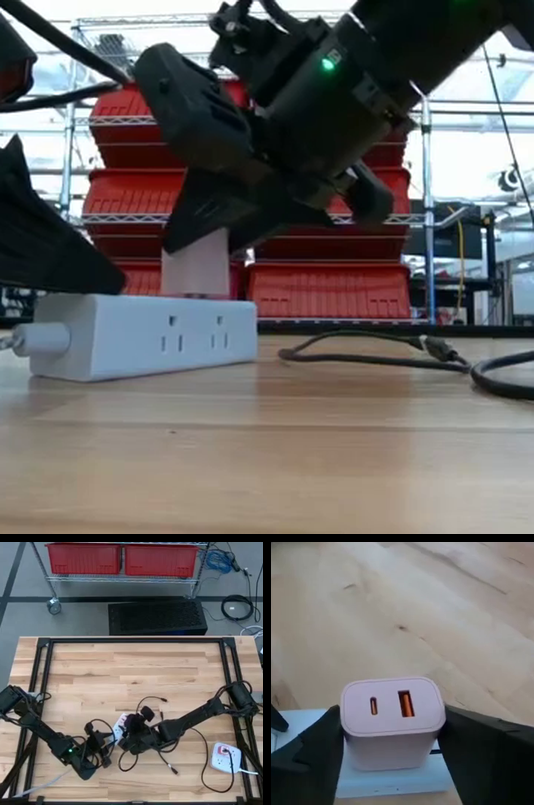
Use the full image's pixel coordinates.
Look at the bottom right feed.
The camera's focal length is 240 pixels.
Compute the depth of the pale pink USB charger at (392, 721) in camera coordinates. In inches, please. 3.6 in
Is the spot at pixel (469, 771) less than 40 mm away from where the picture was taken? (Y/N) N
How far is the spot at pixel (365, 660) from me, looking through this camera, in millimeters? 220 mm
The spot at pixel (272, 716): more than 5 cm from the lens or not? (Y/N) Y
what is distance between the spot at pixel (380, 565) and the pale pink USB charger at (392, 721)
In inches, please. 11.2 in
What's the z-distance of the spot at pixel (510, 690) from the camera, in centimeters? 21.7 cm
